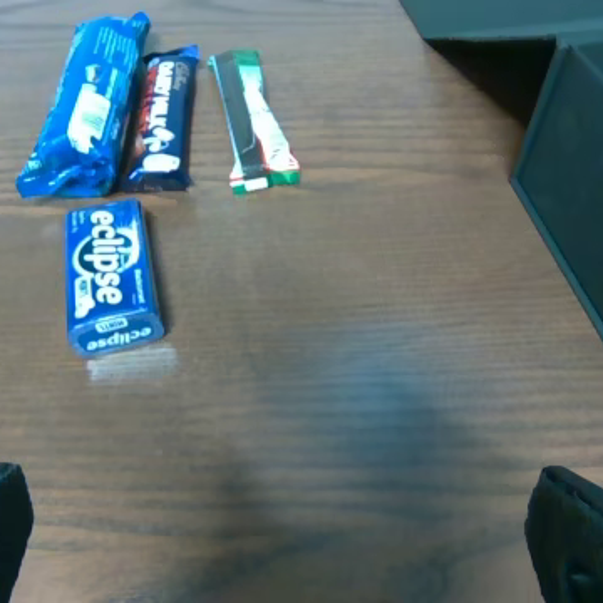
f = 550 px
(1) Teleop check — nudging the hand 0.07 m forward, would it still be short of the blue Eclipse pack at (x=114, y=317)? Return a boolean.
Solution: true
(2) Is the blue Eclipse pack at (x=114, y=317) on the gripper's right or left side? Reply in plain English.
Solution: Measured against the claw, the blue Eclipse pack at (x=114, y=317) lies left.
